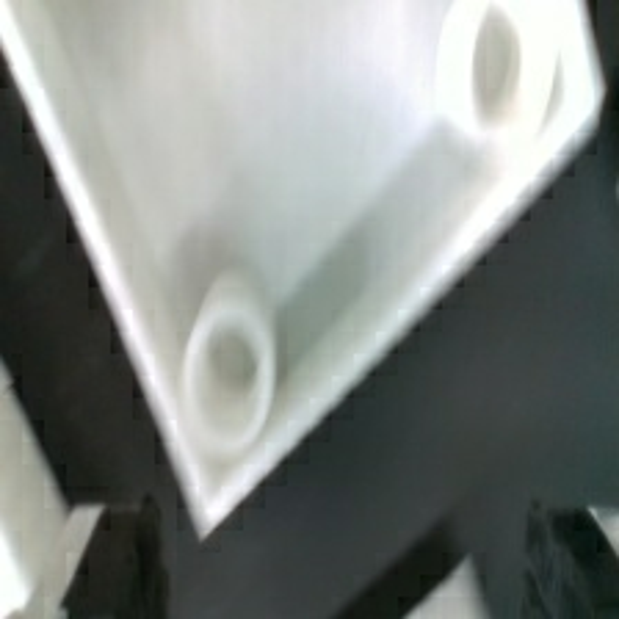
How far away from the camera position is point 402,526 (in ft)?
0.674

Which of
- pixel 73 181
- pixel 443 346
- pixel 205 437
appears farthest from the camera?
pixel 443 346

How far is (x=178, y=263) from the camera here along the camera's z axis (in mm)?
180

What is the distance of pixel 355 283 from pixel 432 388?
4.5 centimetres

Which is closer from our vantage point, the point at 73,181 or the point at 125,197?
the point at 73,181

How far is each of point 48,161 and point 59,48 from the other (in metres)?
0.025

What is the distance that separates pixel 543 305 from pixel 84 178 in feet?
0.609

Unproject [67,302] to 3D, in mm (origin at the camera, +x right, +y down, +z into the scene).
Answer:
(-102, 0, 181)

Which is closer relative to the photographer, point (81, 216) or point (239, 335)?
point (81, 216)

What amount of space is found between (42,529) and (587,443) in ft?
0.788

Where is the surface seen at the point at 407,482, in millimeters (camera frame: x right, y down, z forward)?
(43, 46, 202)

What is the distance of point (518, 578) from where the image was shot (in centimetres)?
21.6

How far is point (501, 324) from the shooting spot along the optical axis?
19.3cm

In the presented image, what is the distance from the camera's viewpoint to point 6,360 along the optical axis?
183mm

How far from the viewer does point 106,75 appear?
0.171m

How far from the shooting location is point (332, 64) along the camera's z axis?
0.576 feet

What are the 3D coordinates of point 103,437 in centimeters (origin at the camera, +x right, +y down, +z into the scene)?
(-9.2, 3.3, 19.1)

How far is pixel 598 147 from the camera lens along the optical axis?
18.4 cm

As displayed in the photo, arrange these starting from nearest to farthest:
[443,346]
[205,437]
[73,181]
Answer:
[73,181] < [205,437] < [443,346]

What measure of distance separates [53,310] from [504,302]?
191 millimetres

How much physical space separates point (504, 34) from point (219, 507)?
152 mm

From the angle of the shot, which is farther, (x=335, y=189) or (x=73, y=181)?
(x=335, y=189)

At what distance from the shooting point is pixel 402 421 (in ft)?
0.646
